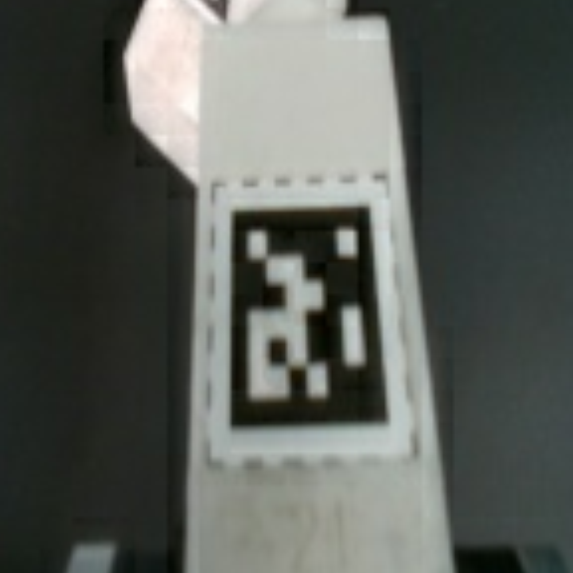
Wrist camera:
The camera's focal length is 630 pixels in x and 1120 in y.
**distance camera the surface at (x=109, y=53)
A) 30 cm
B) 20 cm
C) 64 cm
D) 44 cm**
B)

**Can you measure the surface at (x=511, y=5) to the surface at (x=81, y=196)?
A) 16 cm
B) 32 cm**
A)

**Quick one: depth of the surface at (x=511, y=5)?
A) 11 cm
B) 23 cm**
B)

